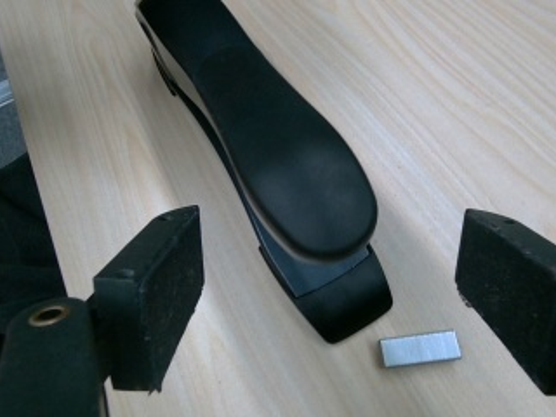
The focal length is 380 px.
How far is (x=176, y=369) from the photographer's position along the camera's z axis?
194 mm

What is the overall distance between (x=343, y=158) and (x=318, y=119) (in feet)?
0.057

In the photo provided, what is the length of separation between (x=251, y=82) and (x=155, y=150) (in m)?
0.139

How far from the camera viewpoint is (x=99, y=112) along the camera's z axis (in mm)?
274

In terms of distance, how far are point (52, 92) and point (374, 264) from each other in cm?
26.5

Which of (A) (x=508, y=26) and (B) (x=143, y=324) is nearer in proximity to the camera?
(B) (x=143, y=324)

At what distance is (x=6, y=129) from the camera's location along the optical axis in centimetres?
118.1

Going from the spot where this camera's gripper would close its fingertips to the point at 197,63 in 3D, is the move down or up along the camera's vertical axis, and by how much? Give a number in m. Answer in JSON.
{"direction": "up", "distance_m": 0.062}

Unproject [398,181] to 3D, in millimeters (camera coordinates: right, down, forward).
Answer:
(70, -16, 214)

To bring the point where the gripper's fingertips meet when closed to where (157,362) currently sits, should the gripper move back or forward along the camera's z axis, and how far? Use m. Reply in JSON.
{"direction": "back", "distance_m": 0.039}

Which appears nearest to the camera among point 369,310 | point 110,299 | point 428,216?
point 110,299

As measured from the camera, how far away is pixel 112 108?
27.3cm

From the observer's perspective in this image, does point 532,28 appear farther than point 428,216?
Yes

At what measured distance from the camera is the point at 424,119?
0.227m

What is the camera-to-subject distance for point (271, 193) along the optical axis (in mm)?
111

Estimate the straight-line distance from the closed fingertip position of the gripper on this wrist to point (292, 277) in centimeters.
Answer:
8.0

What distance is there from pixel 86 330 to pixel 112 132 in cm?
23.0

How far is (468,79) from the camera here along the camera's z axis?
233mm

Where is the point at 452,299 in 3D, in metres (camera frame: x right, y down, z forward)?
(0.087, 0.046, 0.184)

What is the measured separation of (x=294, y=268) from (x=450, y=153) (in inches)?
4.50

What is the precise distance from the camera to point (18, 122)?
3.872ft

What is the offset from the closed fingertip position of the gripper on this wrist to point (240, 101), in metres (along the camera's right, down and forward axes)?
(-0.027, -0.042, 0.016)

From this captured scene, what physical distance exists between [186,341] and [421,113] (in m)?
0.189

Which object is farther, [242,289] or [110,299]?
[242,289]

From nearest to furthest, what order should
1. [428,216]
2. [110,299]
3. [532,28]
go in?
[110,299]
[428,216]
[532,28]

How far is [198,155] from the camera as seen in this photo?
0.800ft

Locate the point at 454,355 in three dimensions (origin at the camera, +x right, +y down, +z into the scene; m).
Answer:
(0.079, 0.066, 0.164)
